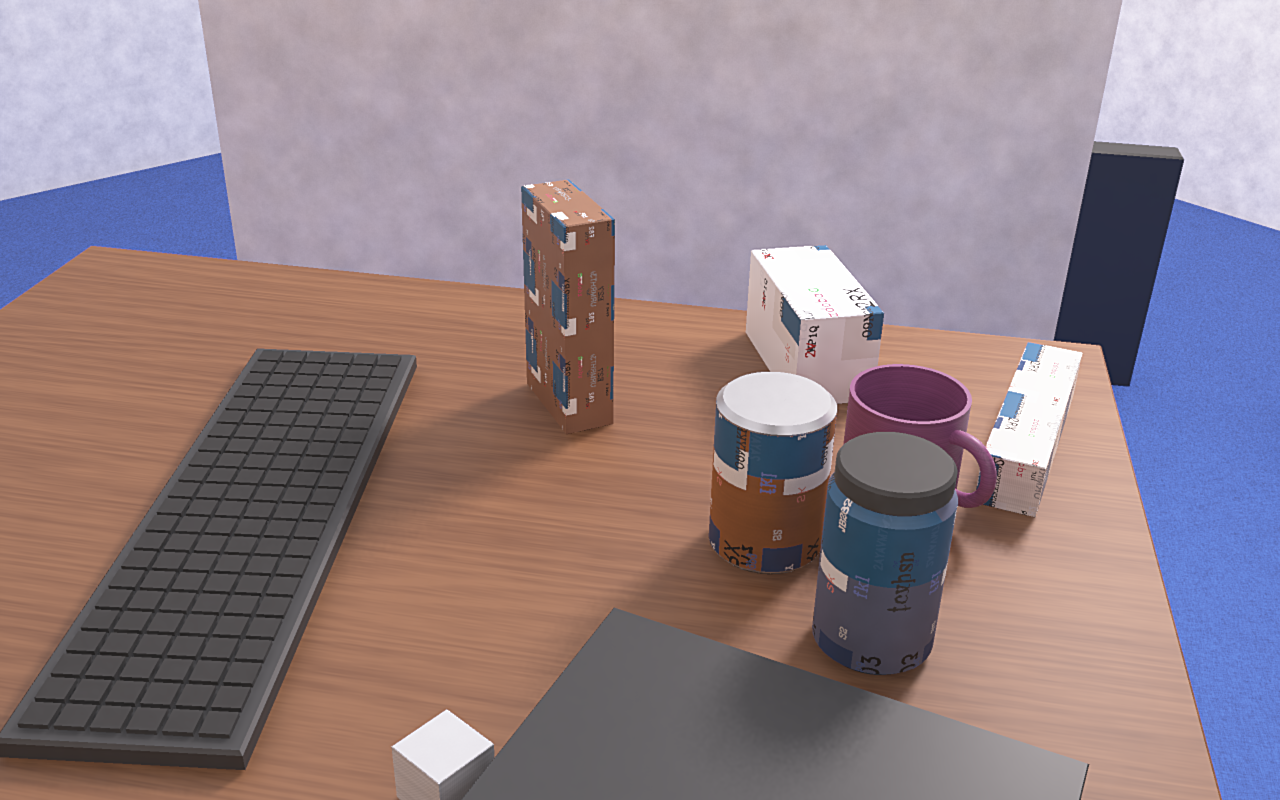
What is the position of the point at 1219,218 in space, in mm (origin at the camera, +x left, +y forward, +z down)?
(-1698, 3738, -532)

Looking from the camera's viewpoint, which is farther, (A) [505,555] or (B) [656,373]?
(B) [656,373]

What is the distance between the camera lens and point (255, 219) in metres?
1.52

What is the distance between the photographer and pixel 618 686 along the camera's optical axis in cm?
65.9

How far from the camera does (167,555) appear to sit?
0.79m

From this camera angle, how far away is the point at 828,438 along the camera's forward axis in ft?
2.53

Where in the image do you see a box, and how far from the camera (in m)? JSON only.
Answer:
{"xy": [812, 317], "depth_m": 0.952}

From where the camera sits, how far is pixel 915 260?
1391 millimetres

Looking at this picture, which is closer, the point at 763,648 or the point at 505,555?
the point at 763,648

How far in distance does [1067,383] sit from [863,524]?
34.4 centimetres

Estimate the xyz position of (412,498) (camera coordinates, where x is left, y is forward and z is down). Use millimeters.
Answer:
(156, 873, 67)

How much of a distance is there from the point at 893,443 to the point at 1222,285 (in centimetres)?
298.1

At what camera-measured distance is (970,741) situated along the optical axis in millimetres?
630

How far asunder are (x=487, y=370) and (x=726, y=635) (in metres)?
0.36

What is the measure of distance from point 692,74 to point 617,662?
820mm

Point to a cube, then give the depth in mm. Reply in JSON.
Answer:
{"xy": [440, 760], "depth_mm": 619}

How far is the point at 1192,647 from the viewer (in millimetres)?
2090

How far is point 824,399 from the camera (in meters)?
0.78
